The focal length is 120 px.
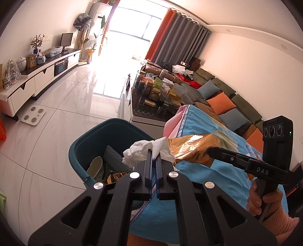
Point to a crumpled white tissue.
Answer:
(145, 150)

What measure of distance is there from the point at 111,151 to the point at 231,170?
1.184 ft

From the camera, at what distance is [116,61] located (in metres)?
3.15

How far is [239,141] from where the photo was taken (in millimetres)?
447

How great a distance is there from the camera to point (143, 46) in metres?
3.21

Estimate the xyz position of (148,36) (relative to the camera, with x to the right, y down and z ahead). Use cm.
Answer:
(-15.6, -269.6, 298.5)

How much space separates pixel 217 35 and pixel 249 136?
316.1cm

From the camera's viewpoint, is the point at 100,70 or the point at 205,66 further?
the point at 205,66

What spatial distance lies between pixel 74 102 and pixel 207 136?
4.966ft

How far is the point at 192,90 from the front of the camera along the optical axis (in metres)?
2.13

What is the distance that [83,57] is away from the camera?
2.20 m

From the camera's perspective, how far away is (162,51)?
3.02 m

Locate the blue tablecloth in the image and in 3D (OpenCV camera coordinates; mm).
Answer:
[198,170], at (99, 107, 223)

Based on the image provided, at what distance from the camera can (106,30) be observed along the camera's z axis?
2313 mm

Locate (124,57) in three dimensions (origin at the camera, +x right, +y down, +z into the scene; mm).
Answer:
(-950, -2102, 3314)

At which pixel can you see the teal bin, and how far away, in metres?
(81, 144), 0.220 metres

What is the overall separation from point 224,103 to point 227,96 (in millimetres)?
284

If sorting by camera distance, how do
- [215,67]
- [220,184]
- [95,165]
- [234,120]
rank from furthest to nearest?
[215,67] → [234,120] → [95,165] → [220,184]

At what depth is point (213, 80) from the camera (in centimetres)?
223.0

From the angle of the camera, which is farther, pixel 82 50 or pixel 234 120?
pixel 82 50
